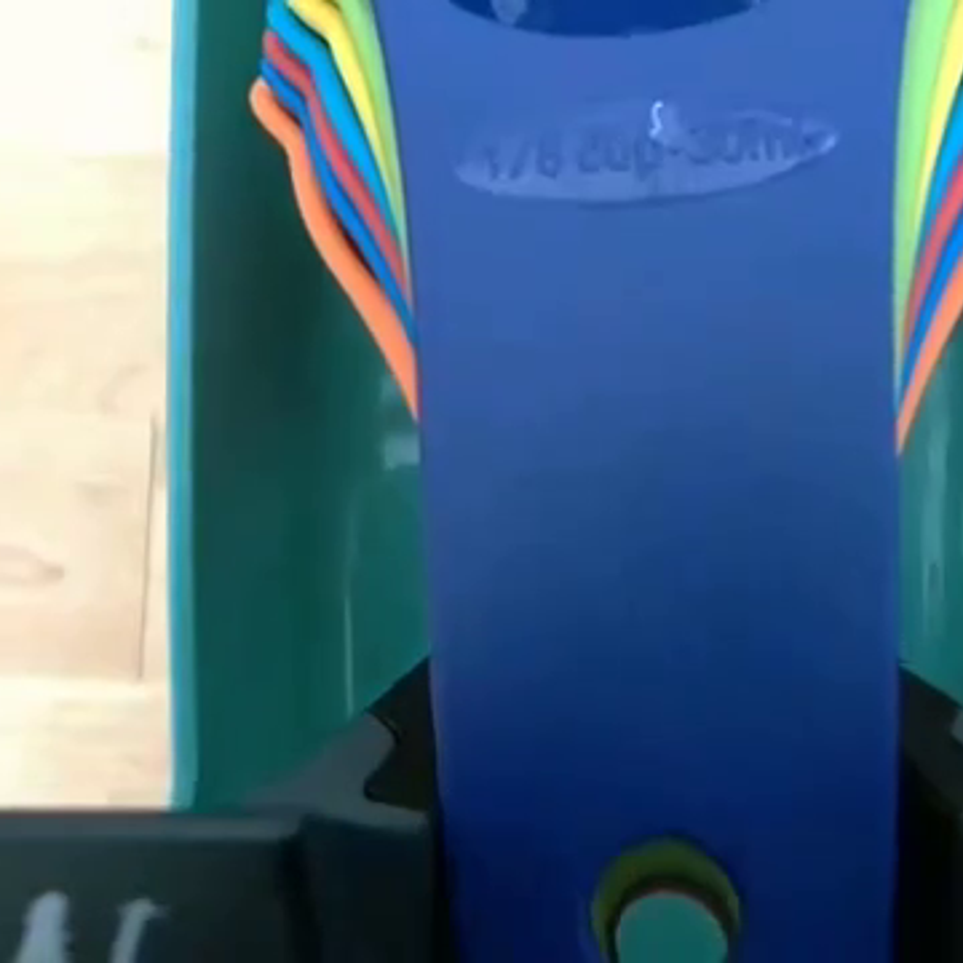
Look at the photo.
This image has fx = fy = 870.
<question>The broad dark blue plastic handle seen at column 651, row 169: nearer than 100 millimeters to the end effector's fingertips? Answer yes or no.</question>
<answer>Yes.</answer>
